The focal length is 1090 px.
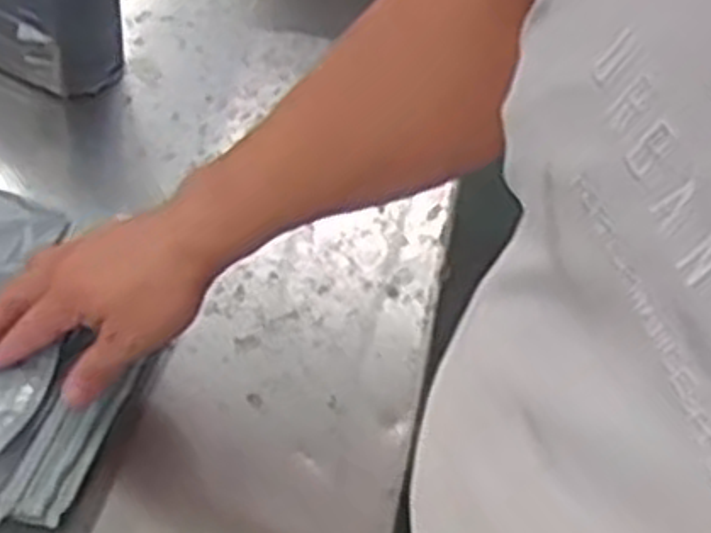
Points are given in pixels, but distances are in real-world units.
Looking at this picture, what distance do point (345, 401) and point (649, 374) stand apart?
0.445 metres

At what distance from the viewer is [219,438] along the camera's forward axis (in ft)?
2.282

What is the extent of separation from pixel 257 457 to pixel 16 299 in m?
0.182

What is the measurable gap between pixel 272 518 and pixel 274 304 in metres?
0.169

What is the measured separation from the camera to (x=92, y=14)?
0.880 meters

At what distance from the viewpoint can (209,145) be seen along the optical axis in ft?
2.953

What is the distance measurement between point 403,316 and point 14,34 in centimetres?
39.3

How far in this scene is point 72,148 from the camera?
2.879 feet

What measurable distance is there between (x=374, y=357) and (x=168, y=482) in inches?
6.74

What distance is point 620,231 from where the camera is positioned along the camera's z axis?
30.0 centimetres

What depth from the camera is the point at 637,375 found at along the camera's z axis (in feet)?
0.995

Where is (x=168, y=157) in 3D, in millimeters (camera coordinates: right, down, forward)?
(-153, -89, 881)

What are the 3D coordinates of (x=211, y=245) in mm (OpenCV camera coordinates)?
(-81, -12, 610)

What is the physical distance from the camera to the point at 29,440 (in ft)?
2.093

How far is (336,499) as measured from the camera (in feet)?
2.232

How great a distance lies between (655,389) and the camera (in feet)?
0.972

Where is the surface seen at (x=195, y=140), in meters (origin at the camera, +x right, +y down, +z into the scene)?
(-0.133, -0.105, 0.899)

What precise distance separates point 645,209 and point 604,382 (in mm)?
54
